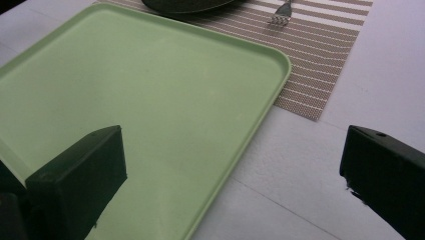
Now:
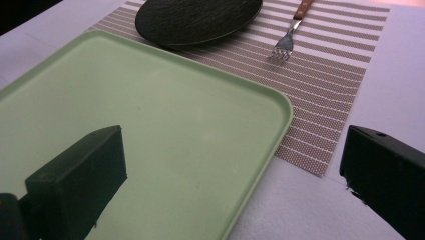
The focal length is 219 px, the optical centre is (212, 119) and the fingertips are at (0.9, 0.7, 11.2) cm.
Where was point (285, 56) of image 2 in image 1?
[284, 21]
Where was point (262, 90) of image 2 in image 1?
[262, 50]
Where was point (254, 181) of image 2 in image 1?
[255, 125]
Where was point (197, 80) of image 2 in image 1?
[202, 45]
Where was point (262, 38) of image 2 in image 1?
[262, 7]
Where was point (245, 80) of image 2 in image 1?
[246, 42]
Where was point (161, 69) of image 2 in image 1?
[167, 37]
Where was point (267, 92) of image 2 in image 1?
[267, 52]
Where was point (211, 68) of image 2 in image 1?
[215, 33]
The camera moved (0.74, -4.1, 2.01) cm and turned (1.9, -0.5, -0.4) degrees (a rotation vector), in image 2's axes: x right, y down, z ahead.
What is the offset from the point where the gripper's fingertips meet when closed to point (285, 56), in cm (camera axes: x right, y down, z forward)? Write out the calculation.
Same point in image 1: (284, 21)
Lens distortion: small
Corrected for the turn = (284, 21) rotated by (-1.9, 0.5, 0.4) degrees = (286, 30)
Parallax in y = 30 - 56 = -26 px
Pixels from centre = 30 - 119 = -89 px
Depth = (focal length × move down - pixels from centre × move ahead) / parallax = (219 × (-4.1) - (-89) × 2.01) / (-26) = (-897.9 - (-178.89)) / (-26) = -719.01 / (-26) = 27.7 cm
Right of the camera = (x - centre x) × depth / focal length = (285 - 212) × 27.7 / 219 = 9.2 cm
Down from the camera = (y - centre y) × depth / focal length = (56 - 119) × 27.7 / 219 = -8.0 cm
Offset = (right, down, depth) - fingertips = (9.2, -8.0, 27.7) - (0.9, 0.7, 11.2) = (8.3, -8.7, 16.5) cm
Would the fingertips close on that exact spot? no
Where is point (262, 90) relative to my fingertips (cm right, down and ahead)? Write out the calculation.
Same point in image 1: (262, 50)
Lens distortion: small
Corrected for the turn = (262, 50) rotated by (-1.9, 0.5, 0.4) degrees = (264, 58)
Parallax in y = 58 - 90 = -32 px
Pixels from centre = 58 - 119 = -61 px
Depth = (focal length × move down - pixels from centre × move ahead) / parallax = (219 × (-4.1) - (-61) × 2.01) / (-32) = (-897.9 - (-122.61)) / (-32) = -775.29 / (-32) = 24.2 cm
Right of the camera = (x - centre x) × depth / focal length = (262 - 212) × 24.2 / 219 = 5.5 cm
Down from the camera = (y - centre y) × depth / focal length = (90 - 119) × 24.2 / 219 = -3.2 cm
Offset = (right, down, depth) - fingertips = (5.5, -3.2, 24.2) - (0.9, 0.7, 11.2) = (4.6, -3.9, 13.0) cm
Would the fingertips close on that exact spot? no
